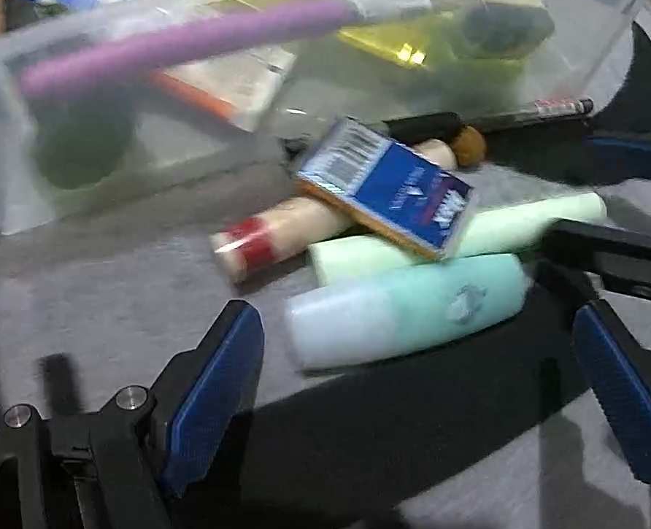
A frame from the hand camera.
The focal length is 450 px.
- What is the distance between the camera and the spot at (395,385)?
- The spot at (395,385) sits about 0.128 m away.
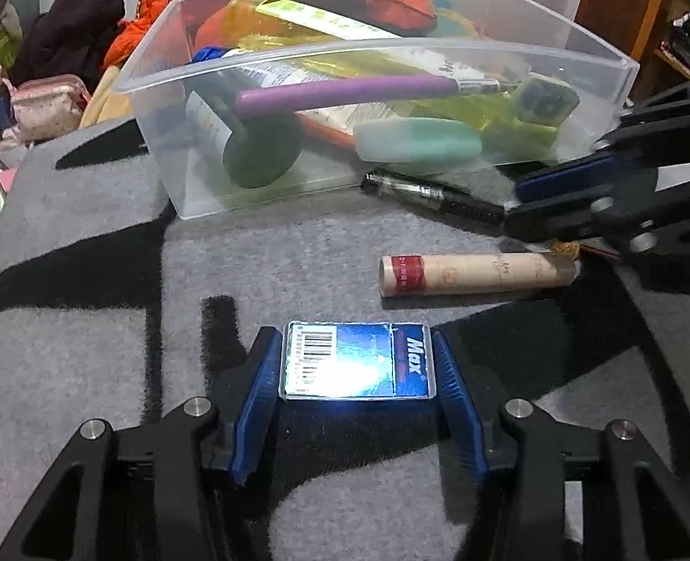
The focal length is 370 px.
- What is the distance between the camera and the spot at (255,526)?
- The spot at (255,526) sits about 0.090 m away.
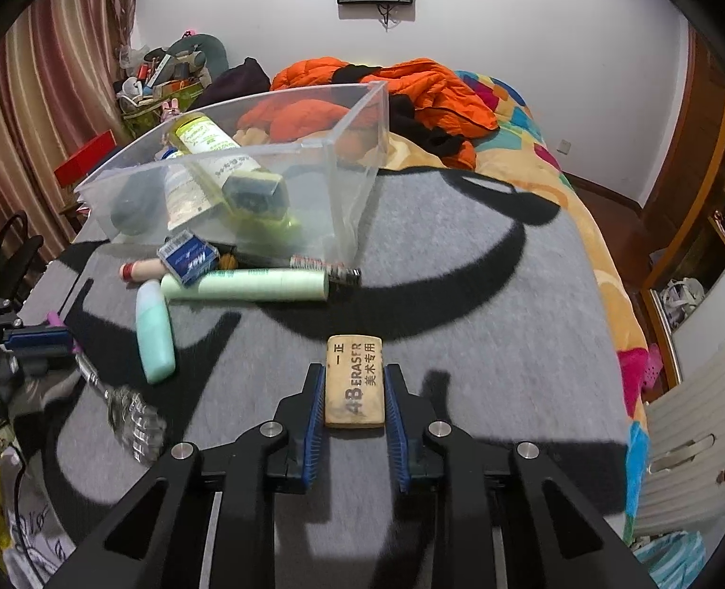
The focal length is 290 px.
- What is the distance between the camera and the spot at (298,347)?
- The spot at (298,347) sits about 0.138 m away.
